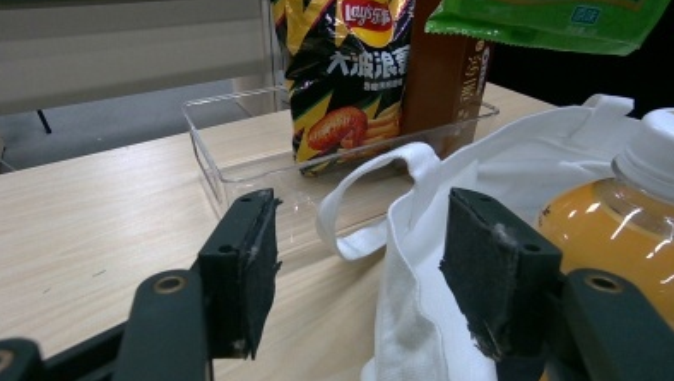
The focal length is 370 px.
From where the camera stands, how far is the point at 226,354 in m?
0.08

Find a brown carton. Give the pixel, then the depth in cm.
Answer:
(440, 69), 30.5 cm

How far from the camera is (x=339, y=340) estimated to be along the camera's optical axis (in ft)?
0.76

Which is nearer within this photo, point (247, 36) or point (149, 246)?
point (149, 246)

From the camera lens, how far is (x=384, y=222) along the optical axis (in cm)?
31.3

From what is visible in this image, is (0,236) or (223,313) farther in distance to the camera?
(0,236)

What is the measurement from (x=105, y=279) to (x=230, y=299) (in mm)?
245

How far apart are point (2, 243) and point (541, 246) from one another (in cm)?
38.1

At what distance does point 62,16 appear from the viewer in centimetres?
114.6

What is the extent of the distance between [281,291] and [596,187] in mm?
197

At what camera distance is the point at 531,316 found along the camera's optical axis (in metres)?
0.06

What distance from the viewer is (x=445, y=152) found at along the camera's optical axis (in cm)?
33.1

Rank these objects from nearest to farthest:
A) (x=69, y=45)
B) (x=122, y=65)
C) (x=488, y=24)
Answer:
(x=488, y=24)
(x=69, y=45)
(x=122, y=65)

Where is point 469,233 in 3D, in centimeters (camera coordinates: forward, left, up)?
(7.9, -2.8, -0.9)

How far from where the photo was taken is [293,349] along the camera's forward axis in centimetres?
22.6

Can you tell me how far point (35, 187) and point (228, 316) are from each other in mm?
393

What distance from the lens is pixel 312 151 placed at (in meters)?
0.36

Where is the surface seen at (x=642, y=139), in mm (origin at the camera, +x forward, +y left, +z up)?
(111, -91, 15)
